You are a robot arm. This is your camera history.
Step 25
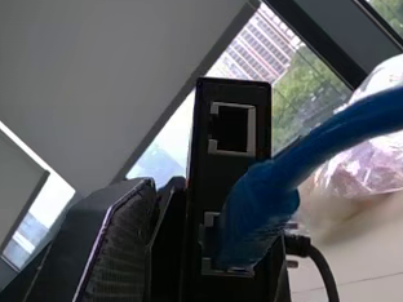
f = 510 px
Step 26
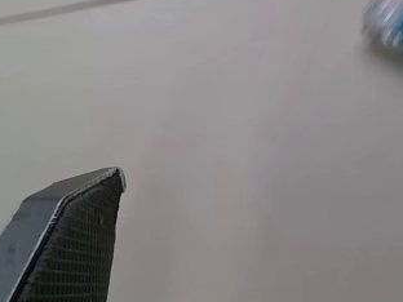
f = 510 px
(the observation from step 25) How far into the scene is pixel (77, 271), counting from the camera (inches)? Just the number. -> 2.6
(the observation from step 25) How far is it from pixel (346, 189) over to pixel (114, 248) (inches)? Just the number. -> 22.1
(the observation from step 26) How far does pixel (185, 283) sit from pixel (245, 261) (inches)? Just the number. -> 0.5
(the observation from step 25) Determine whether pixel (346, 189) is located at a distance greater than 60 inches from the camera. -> No.
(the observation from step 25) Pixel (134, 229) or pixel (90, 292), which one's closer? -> pixel (90, 292)
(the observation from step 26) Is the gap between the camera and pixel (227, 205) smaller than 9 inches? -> Yes.
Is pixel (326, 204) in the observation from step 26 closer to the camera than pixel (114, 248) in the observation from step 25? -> No.
